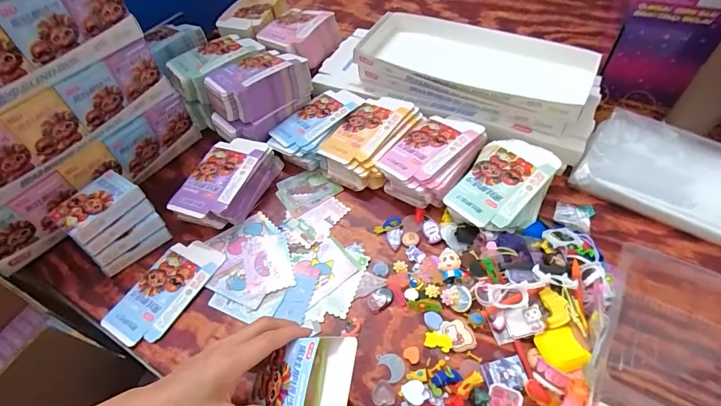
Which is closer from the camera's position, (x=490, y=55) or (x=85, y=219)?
(x=85, y=219)

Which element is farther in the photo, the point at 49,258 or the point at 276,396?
the point at 49,258

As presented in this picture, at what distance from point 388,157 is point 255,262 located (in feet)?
0.770

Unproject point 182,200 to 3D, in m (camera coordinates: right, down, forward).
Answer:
(-0.244, -0.004, 0.517)

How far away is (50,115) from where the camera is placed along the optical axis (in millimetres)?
460

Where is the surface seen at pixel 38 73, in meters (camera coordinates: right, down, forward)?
(-0.370, -0.148, 0.431)

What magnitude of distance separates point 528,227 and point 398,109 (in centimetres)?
25.4

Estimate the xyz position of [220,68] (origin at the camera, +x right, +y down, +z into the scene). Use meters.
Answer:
(-0.224, -0.217, 0.606)

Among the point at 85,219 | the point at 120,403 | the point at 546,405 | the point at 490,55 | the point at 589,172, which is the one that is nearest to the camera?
the point at 120,403

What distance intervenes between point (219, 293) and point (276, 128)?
27.3 centimetres

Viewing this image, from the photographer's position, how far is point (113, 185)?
1.594 ft

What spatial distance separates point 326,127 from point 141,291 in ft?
1.121

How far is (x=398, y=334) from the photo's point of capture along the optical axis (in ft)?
1.446

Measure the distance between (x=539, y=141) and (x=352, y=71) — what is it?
327 mm

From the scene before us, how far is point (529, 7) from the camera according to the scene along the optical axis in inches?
32.44

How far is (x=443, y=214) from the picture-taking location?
0.527 m

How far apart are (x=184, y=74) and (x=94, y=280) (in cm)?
33.6

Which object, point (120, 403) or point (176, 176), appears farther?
point (176, 176)

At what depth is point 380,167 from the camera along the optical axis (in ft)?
1.744

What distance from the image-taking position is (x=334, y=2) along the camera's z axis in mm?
964

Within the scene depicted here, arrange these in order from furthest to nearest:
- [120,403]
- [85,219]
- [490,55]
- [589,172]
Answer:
1. [490,55]
2. [589,172]
3. [85,219]
4. [120,403]

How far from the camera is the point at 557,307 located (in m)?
0.414

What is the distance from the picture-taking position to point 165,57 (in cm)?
64.6
